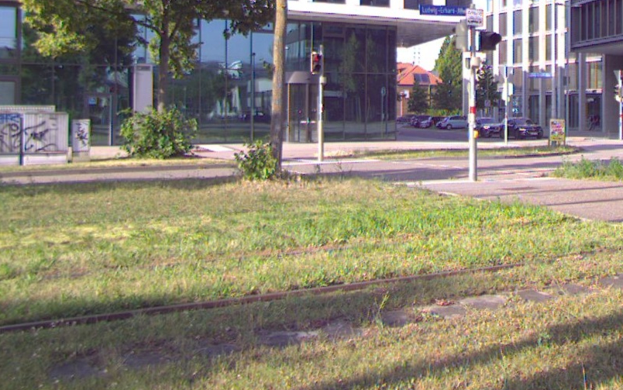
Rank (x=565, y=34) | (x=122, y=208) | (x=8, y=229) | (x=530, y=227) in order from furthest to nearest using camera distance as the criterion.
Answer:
(x=565, y=34)
(x=122, y=208)
(x=8, y=229)
(x=530, y=227)

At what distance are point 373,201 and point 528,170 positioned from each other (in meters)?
6.80

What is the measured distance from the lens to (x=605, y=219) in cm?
838

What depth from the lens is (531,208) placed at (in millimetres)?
9259

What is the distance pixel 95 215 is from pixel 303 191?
3.45 meters

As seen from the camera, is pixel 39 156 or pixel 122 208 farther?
pixel 39 156

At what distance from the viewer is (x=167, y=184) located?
1304 centimetres

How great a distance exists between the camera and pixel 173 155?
72.3 feet

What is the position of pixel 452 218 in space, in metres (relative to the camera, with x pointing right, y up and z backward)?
(1.64, -0.27, -8.85)

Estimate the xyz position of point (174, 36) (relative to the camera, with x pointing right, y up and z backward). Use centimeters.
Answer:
(-427, 482, -2450)

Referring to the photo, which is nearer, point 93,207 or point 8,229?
point 8,229

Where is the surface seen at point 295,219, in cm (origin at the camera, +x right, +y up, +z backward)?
(-15, -26, -880)

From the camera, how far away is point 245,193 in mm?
12070

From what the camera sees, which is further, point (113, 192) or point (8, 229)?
point (113, 192)

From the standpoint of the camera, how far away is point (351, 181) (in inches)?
531

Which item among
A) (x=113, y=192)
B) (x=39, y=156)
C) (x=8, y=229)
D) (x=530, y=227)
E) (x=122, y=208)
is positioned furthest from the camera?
(x=39, y=156)

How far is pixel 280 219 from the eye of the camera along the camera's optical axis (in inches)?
350

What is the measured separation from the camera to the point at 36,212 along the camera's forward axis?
10701 millimetres

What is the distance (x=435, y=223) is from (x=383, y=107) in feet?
115

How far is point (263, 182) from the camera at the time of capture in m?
13.3

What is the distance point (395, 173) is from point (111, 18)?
1020 centimetres

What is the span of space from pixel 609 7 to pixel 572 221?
55.3 m

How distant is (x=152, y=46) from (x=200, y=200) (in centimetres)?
1623
